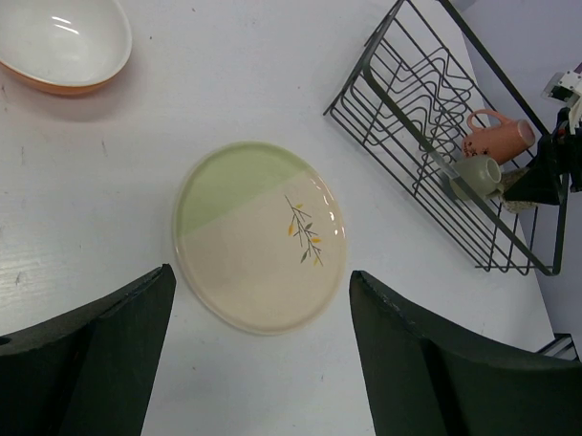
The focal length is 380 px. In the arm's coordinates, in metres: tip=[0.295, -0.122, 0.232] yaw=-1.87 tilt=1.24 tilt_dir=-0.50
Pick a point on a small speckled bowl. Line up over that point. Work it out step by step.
Small speckled bowl: pixel (63, 47)
Spot straight below the gripper: (140, 314)
Gap right in the picture ≈ -0.100 m
Gap up in the picture ≈ 0.228 m
Picture right, in the arm's axes = (cos(yaw), sin(yaw)) = (cos(-1.87), sin(-1.87)) = (-0.295, -0.956)
Picture up, in the arm's axes = (-sin(yaw), cos(yaw)) = (0.956, -0.295)
Move = gap right × picture right + gap up × picture up = -0.100 × (-0.295, -0.956) + 0.228 × (0.956, -0.295) = (0.247, 0.028) m
Target = tip + move = (0.295, -0.122) + (0.247, 0.028) = (0.542, -0.094) m
Length of the move = √(0.247² + 0.028²) = 0.249 m
Already lined up (within 0.02 m)? 0.249 ≥ 0.02, so no
